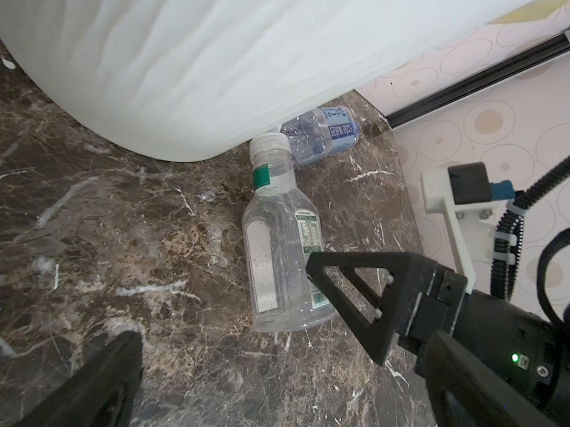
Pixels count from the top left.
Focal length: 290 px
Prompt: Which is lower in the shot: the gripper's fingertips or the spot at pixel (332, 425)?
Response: In the shot, the spot at pixel (332, 425) appears lower than the gripper's fingertips.

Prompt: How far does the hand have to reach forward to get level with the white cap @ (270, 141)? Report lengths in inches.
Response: About 7.3 inches, forward only.

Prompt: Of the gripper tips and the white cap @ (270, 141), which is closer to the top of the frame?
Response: The white cap @ (270, 141) is nearer the top of the frame than the gripper tips.

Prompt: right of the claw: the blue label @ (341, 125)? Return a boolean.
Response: True

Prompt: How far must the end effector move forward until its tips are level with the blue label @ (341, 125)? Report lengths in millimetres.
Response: About 300 millimetres along the axis.

